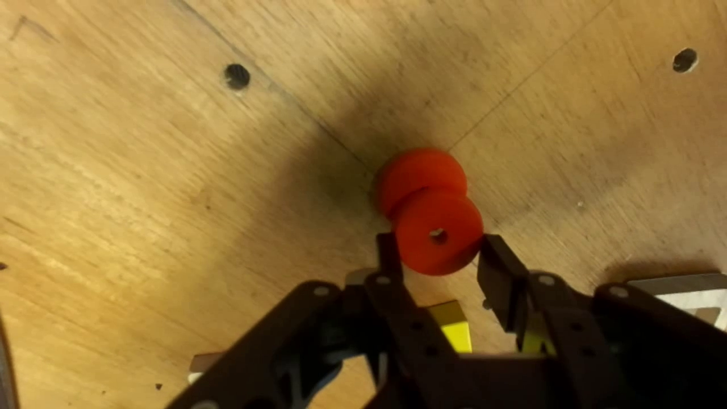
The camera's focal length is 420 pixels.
the orange round block at (438, 219) how wide
Use millimetres. Format: JSON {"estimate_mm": 33}
How far is the orange round block at (438, 219) to the yellow block at (447, 313)? Use millimetres. Format: JSON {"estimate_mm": 68}
Give me the range from the camera to the yellow block at (447, 313). Use millimetres. Format: JSON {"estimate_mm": 203}
